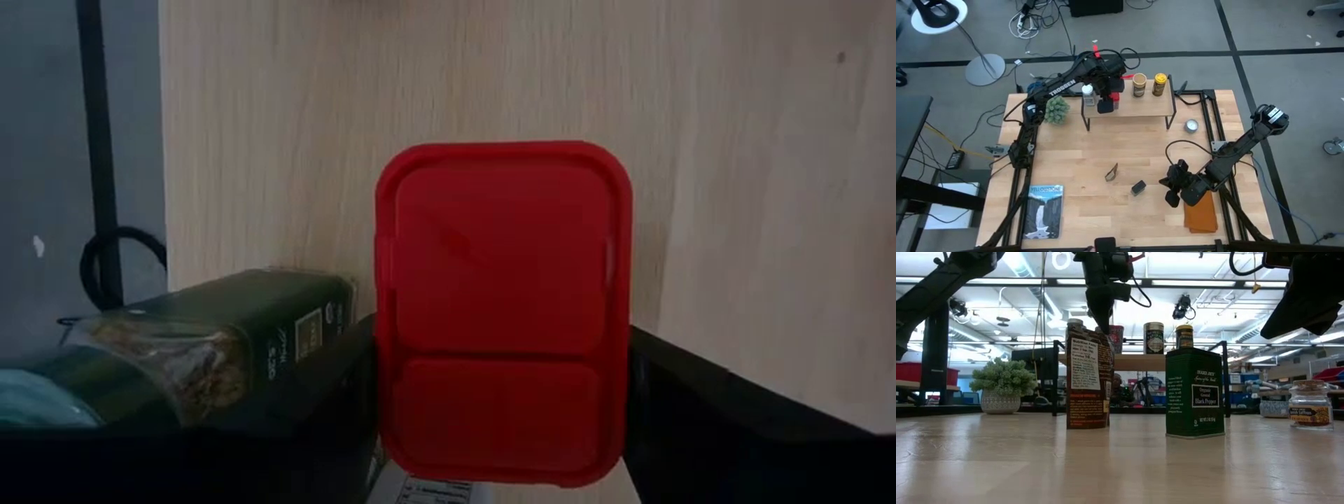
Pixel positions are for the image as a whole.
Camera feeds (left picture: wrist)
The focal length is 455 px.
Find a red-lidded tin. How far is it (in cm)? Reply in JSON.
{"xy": [500, 311], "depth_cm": 8.1}
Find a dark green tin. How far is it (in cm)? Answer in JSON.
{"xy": [266, 336], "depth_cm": 10.6}
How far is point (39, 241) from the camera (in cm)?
126.5
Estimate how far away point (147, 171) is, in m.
1.180
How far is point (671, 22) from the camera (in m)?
0.126
